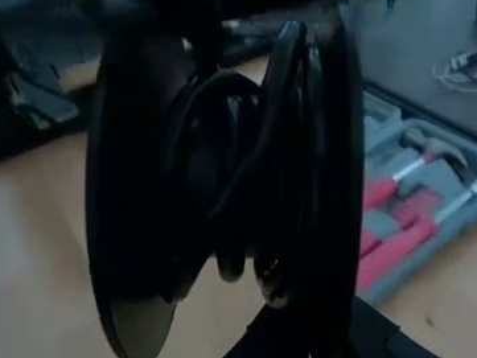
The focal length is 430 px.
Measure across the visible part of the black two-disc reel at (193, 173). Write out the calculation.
Physical size ≈ 4.8 cm
Endpoints: (87, 173), (361, 173)
Size in the image = 361 − 87 = 274 px
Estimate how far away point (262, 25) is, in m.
0.645
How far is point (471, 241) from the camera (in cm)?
34.4
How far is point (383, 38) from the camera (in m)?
2.479
